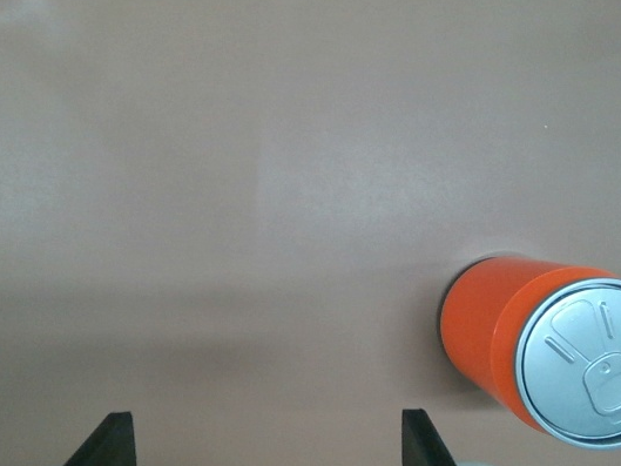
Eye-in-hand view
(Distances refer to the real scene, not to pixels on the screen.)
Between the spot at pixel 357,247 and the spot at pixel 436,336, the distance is 16.6 centimeters.
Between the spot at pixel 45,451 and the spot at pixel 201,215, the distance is 40.6 centimeters.
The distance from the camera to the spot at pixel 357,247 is 62.5 centimeters.
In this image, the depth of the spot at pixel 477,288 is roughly 54.8 centimeters.
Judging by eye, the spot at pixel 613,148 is 63.0 centimeters from the camera.
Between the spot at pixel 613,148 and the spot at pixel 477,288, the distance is 29.2 centimeters.
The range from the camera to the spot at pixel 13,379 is 61.7 centimeters.
